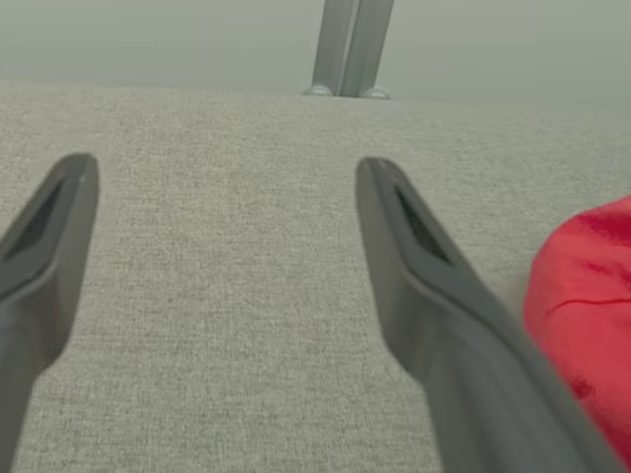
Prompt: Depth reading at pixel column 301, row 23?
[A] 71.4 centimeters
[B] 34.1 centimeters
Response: [A]

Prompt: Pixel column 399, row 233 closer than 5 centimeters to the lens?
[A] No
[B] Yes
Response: [A]

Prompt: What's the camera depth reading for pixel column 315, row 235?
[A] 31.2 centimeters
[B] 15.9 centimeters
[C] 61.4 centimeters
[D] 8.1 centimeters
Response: [A]

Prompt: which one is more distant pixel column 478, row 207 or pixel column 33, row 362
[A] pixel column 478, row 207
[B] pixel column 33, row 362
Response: [A]

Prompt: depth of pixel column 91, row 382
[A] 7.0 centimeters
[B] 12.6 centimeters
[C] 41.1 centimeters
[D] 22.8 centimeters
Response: [D]

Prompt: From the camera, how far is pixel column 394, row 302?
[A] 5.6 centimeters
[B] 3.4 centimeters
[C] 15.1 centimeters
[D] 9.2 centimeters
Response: [D]

